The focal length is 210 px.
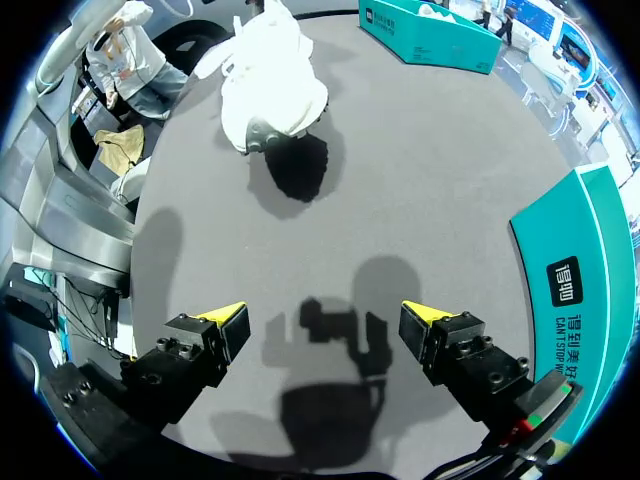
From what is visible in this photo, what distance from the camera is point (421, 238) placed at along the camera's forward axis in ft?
0.733

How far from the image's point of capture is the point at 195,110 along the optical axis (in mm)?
372

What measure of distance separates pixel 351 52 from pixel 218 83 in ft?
1.152

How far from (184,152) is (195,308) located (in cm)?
28.7

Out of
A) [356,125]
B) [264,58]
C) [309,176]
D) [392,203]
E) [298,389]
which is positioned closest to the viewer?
[264,58]

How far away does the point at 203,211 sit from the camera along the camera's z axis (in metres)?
0.268

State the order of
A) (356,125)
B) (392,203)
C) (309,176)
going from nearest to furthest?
1. (392,203)
2. (309,176)
3. (356,125)

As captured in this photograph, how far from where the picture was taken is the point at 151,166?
0.328 m

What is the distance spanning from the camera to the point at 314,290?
218 mm

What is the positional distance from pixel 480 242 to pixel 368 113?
253mm

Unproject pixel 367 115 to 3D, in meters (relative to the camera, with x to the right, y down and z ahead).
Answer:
(0.068, -0.182, 0.296)

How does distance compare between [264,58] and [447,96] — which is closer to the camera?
[264,58]

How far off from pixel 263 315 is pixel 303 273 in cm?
6.6

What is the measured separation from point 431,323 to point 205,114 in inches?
19.87

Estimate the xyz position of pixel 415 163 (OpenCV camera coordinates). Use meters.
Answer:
(0.123, -0.090, 0.258)

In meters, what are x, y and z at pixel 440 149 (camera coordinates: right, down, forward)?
(0.171, -0.119, 0.262)

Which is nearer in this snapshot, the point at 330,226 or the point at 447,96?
the point at 330,226

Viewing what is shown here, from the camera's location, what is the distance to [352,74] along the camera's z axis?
345mm

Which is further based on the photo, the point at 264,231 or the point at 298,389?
the point at 264,231

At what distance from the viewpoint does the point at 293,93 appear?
0.144m

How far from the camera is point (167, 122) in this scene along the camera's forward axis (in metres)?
0.381

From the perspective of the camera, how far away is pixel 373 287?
21.2 centimetres

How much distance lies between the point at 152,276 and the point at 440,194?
43.1 cm
